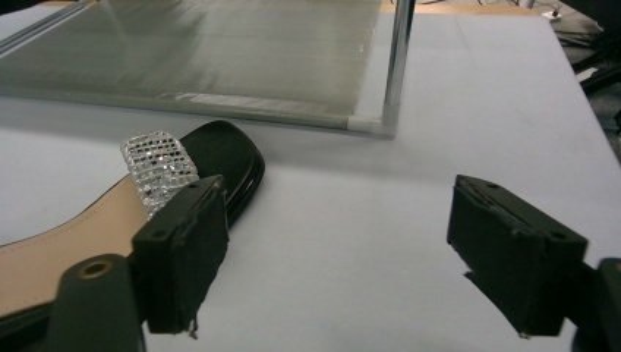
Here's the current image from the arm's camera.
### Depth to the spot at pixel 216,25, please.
It's about 38.3 centimeters away.

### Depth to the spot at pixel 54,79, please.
It's about 32.7 centimeters away.

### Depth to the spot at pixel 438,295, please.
It's about 15.9 centimeters away.

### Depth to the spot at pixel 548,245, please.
It's about 6.3 centimeters away.

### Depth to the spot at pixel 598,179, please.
It's about 19.6 centimeters away.

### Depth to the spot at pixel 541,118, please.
It's about 23.7 centimeters away.

